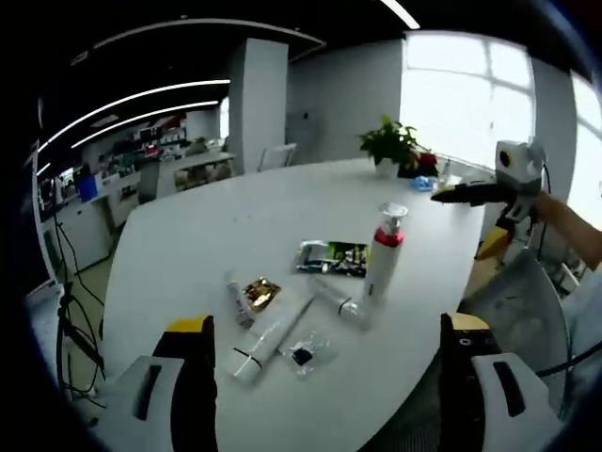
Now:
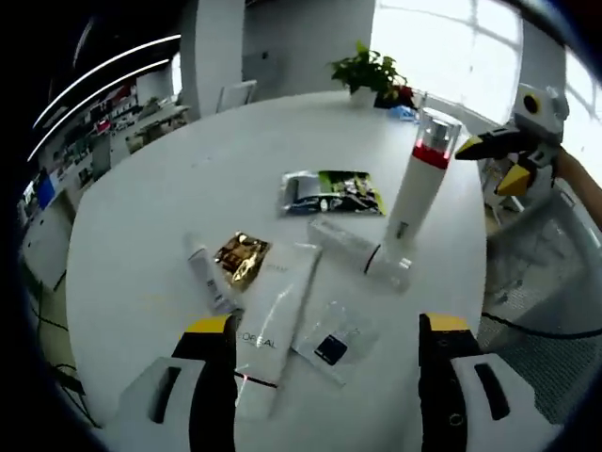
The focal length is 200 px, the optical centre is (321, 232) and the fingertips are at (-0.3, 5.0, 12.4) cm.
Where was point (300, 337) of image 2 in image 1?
[285, 345]
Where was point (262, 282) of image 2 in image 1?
[270, 309]
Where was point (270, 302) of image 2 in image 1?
[272, 321]
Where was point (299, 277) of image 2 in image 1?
[294, 310]
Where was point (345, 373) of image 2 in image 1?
[309, 371]
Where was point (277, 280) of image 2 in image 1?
[279, 309]
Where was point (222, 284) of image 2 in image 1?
[245, 305]
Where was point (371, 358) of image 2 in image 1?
[329, 366]
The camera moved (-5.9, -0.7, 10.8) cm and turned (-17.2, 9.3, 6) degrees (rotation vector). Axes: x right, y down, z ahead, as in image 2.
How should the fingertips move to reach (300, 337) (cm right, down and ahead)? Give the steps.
Same point in image 1: (285, 345)
Lens distortion: too large to triangulate
Estimated depth ≈ 15.8 cm
Right of the camera ≈ -1.8 cm
Down from the camera ≈ 9.3 cm
Offset = (right, down, depth) - fingertips = (-1.8, 9.3, 15.8) - (-0.3, 5.0, 12.4) = (-1.5, 4.3, 3.4) cm
Would closing now pinch that exact spot? no
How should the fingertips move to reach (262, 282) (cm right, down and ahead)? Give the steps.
Same point in image 1: (270, 309)
Lens distortion: too large to triangulate
Estimated depth ≈ 17.5 cm
Right of the camera ≈ -5.4 cm
Down from the camera ≈ 4.7 cm
Offset = (right, down, depth) - fingertips = (-5.4, 4.7, 17.5) - (-0.3, 5.0, 12.4) = (-5.1, -0.3, 5.1) cm
Would closing now pinch that exact spot? no
